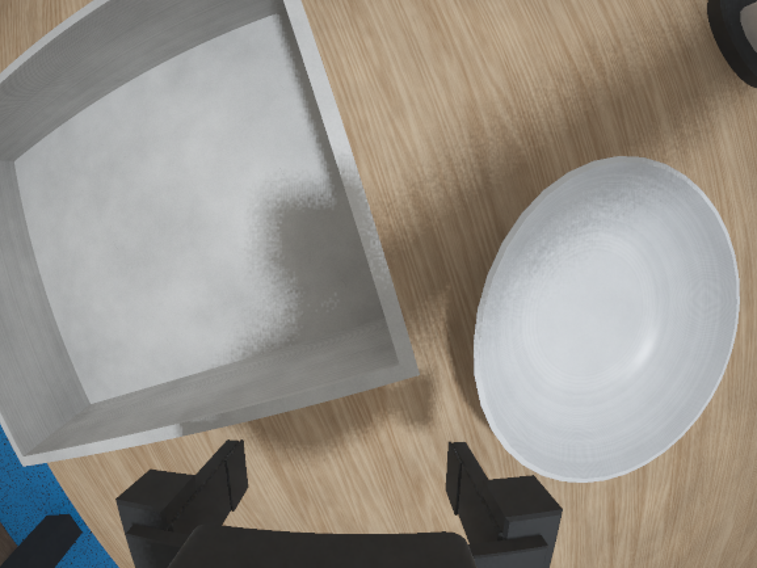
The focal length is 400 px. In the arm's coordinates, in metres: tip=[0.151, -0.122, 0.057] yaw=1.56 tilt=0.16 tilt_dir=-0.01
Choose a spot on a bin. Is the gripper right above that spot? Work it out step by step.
Bin: pixel (164, 231)
Where the gripper would land: (353, 384)
Gap right in the picture: about -0.111 m
Gap up in the picture: about 0.094 m
Picture right, in the arm's axes = (cos(yaw), sin(yaw)) = (cos(1.56), sin(1.56)) = (0.011, 1.000)
Picture up, in the arm's axes = (-sin(yaw), cos(yaw)) = (-1.000, 0.011)
Move = gap right * picture right + gap up * picture up = -0.111 * (0.011, 1.000) + 0.094 * (-1.000, 0.011) = (-0.095, -0.110) m
Target = tip + move = (0.151, -0.122) + (-0.095, -0.110) = (0.056, -0.232) m
Length of the move = sqrt((-0.095)^2 + (-0.110)^2) = 0.145 m
Lined up (within 0.02 m)? 0.145 >= 0.02, so no
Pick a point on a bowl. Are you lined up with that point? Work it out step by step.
Bowl: pixel (606, 320)
Where the gripper would land: (353, 384)
Gap right in the picture: about 0.160 m
Gap up in the picture: about 0.041 m
Picture right, in the arm's axes = (cos(yaw), sin(yaw)) = (cos(1.56), sin(1.56)) = (0.011, 1.000)
Picture up, in the arm's axes = (-sin(yaw), cos(yaw)) = (-1.000, 0.011)
Move = gap right * picture right + gap up * picture up = 0.160 * (0.011, 1.000) + 0.041 * (-1.000, 0.011) = (-0.039, 0.160) m
Target = tip + move = (0.151, -0.122) + (-0.039, 0.160) = (0.112, 0.038) m
Length of the move = sqrt((-0.039)^2 + 0.160^2) = 0.165 m
Lined up (within 0.02 m)? 0.165 >= 0.02, so no
